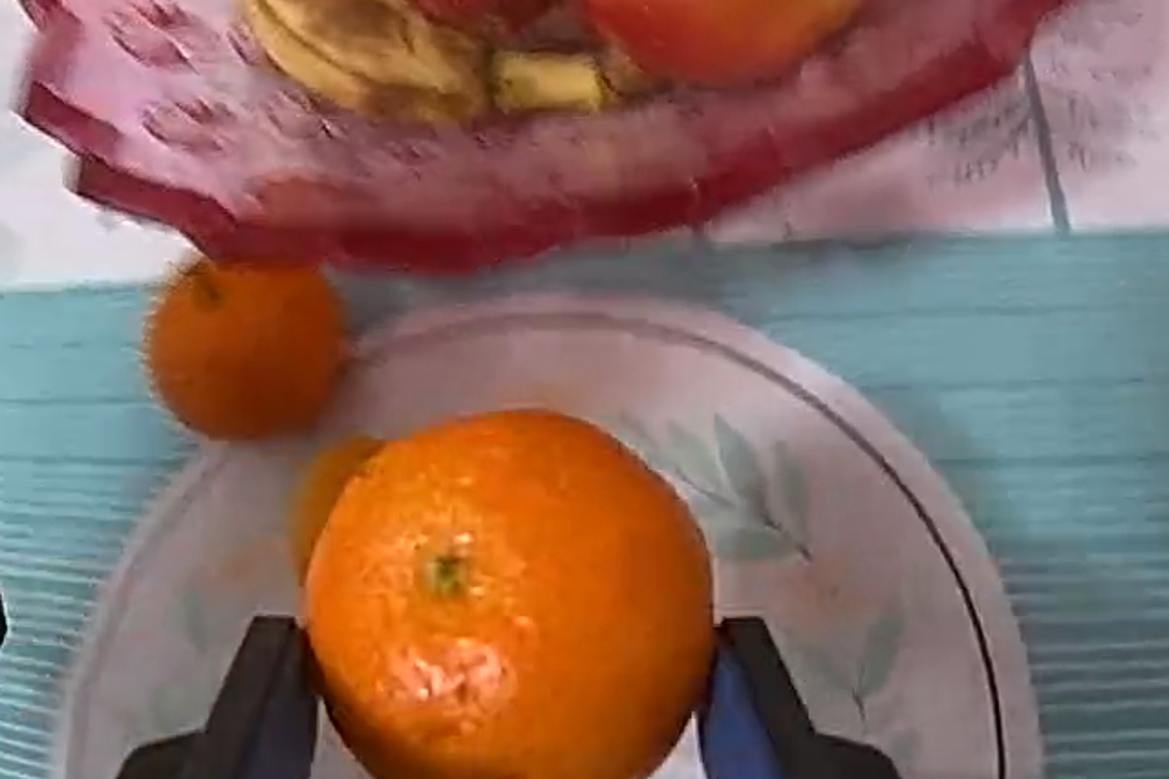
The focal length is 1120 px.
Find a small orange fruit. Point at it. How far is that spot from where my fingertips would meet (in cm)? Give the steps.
Where the fingertips would meet: at (515, 660), depth ≈ 12.9 cm
Small orange fruit: at (505, 576), depth ≈ 10.6 cm
Forward = object depth - fingertip depth = 10.6 - 12.9 = -2.3 cm
Right of the fingertips ≈ -0.1 cm
Down from the fingertips ≈ -1.5 cm
Straight-line distance = sqrt(forward^2 + right^2 + down^2) = sqrt((-2.3)^2 + (-0.1)^2 + (-1.5)^2) = 2.7 cm
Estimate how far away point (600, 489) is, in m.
0.11
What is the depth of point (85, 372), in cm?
28.4
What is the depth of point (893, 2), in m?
0.23
